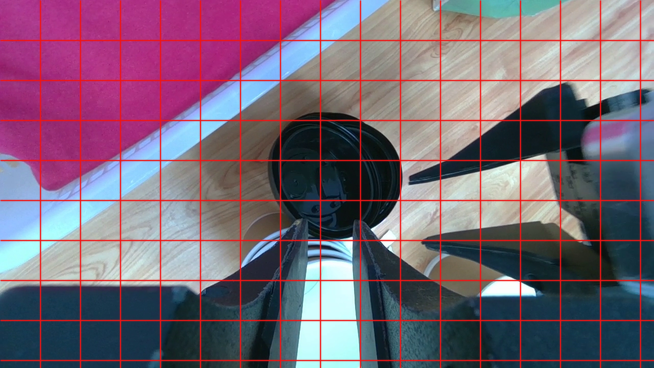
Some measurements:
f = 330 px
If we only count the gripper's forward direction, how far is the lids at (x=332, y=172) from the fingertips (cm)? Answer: 9.0
